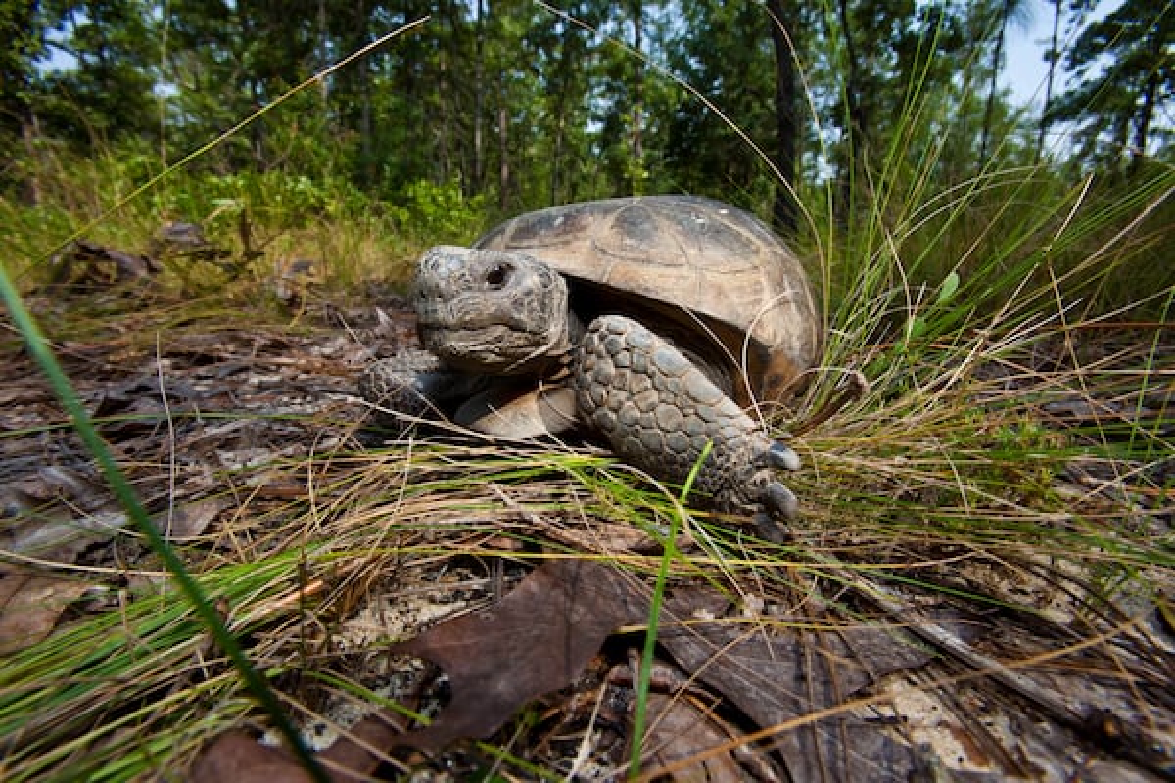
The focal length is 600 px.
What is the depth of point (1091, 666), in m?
0.215
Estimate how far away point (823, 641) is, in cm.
22.8
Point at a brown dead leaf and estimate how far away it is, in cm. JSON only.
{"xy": [523, 644], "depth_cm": 20.3}
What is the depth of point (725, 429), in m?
0.296
